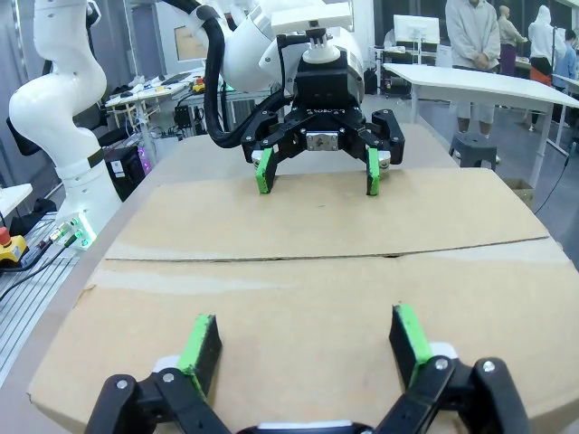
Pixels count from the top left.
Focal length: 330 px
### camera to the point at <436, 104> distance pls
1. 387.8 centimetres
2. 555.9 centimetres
1

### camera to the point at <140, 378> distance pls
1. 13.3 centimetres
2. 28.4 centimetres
1

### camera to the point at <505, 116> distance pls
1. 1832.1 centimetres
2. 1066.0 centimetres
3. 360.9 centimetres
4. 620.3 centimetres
3

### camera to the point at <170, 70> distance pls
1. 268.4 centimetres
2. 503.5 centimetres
2

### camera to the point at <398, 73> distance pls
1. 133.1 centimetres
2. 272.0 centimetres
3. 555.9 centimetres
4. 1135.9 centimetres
1

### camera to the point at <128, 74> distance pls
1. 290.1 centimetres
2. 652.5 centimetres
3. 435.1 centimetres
3

